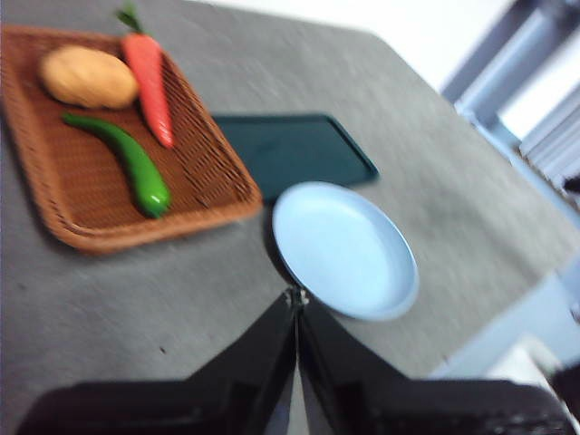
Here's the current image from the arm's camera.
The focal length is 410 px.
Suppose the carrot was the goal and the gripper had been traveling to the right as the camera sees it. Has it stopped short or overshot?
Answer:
overshot
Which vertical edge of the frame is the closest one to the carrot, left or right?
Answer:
left
